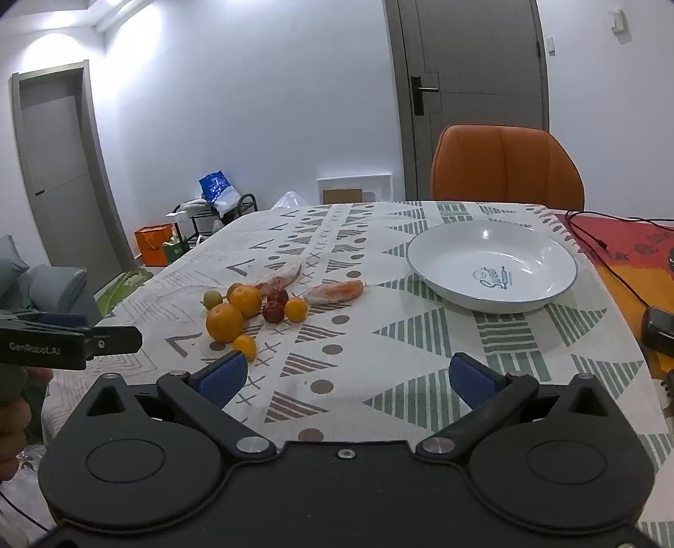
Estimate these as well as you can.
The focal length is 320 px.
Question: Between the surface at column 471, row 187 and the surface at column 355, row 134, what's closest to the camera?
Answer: The surface at column 471, row 187.

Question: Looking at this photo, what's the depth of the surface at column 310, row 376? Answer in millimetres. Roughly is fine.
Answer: 258 mm.

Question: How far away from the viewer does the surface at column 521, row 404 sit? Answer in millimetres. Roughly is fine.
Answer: 68 mm.

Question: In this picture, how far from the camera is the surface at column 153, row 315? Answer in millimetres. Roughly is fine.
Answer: 378 mm.

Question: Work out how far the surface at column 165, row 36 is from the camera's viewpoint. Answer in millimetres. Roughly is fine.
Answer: 1550 mm.

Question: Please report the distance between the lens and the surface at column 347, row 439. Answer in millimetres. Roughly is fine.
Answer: 200 mm.

